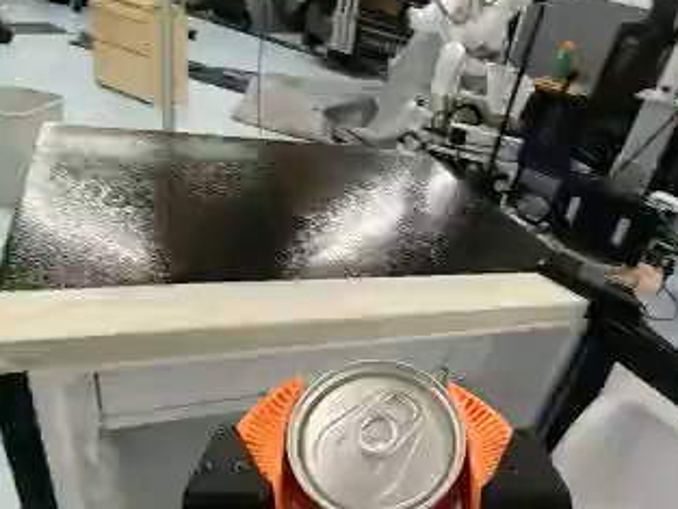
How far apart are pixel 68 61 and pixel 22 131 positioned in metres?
2.752

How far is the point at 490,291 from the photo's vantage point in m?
0.410

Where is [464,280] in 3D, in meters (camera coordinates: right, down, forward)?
(0.104, 0.022, 0.422)

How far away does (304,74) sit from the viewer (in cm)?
511.7

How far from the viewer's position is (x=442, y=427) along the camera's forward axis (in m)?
0.169

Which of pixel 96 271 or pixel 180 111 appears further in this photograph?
pixel 180 111

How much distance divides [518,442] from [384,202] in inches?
17.04

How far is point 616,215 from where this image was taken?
1.560m

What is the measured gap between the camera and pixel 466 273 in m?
0.438

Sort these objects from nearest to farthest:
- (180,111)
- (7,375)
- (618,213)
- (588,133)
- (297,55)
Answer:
(7,375)
(618,213)
(588,133)
(180,111)
(297,55)

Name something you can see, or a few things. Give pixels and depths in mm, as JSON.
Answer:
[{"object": "fridge", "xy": [243, 215], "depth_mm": 493}]

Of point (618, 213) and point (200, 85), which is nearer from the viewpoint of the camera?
point (618, 213)

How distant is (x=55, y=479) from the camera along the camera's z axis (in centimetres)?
36.0

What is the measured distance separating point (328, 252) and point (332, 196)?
13.6cm

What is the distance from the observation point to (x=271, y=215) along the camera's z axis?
1.640 ft

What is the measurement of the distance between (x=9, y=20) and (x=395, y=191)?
589.1 centimetres

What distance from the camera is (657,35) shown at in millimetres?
2204

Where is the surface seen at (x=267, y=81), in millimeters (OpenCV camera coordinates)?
(-542, -1330, 4324)
